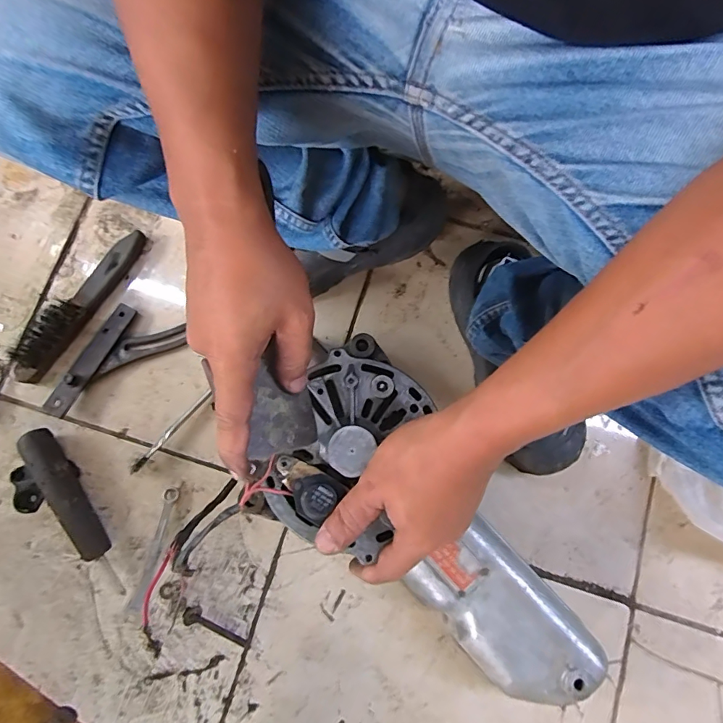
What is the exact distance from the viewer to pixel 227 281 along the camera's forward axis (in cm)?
24.6

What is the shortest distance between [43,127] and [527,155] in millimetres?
293

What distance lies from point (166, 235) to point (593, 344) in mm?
586

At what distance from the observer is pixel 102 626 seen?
0.510 m

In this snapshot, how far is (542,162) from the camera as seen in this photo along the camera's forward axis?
0.268 m

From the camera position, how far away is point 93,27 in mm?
261

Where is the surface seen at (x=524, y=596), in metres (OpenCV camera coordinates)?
(0.159, 0.229, 0.443)

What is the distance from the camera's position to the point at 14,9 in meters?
0.247

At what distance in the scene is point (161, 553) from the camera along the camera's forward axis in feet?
1.743

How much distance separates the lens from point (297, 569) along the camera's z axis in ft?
1.732

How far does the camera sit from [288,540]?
53.5 cm

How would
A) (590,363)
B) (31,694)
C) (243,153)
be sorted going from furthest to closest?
(31,694) > (243,153) > (590,363)

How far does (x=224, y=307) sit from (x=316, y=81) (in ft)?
0.531

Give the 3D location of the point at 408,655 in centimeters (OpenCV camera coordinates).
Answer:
(5.2, 32.8, 50.6)

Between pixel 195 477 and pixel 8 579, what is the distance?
236 mm

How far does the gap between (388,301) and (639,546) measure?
0.422 m

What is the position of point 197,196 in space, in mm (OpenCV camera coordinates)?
(-86, -86, 238)

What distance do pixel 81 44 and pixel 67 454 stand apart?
1.537 feet

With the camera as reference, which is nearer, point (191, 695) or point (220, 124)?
point (220, 124)

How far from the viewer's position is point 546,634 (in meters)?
0.440

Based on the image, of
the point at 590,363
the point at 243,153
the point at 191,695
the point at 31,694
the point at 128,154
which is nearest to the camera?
the point at 590,363

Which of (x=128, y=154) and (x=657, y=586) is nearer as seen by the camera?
(x=128, y=154)

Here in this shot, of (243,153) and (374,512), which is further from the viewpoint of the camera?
(374,512)
